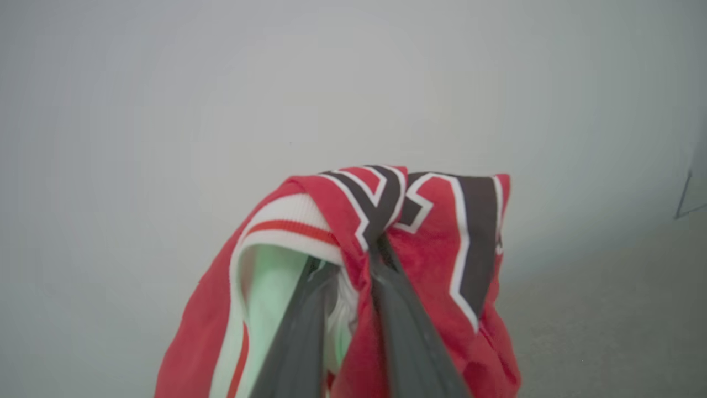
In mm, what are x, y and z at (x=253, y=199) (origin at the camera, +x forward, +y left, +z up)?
(454, 163, -16)

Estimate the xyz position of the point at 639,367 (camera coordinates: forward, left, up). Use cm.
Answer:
(31.2, -36.5, -22.4)

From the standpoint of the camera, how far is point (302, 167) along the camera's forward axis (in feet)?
1.434

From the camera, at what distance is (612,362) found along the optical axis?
32.7cm

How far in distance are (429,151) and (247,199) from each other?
31.0 centimetres

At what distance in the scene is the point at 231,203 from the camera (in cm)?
45.2

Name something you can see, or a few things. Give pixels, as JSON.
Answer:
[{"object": "garment", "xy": [436, 232]}]

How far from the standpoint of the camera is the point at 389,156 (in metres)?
0.431

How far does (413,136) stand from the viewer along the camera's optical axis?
1.380 ft

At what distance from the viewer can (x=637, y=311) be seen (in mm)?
364

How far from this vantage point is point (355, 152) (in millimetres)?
429

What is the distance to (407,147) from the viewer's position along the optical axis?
1.401ft
